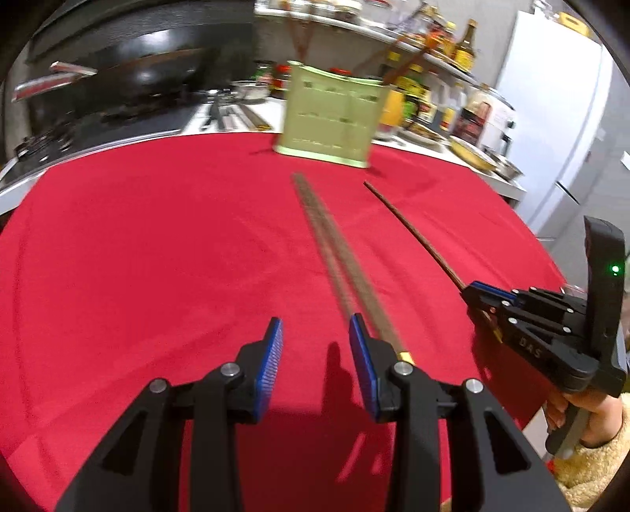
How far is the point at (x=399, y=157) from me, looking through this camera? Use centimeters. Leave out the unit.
41.5
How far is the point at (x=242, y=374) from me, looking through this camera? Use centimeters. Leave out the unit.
7.4
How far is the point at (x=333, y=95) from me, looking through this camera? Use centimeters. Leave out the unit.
25.5
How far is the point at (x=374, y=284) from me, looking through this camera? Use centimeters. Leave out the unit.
19.3
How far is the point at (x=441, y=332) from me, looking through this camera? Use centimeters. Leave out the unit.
17.4
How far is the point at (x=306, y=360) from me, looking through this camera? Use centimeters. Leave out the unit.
14.3
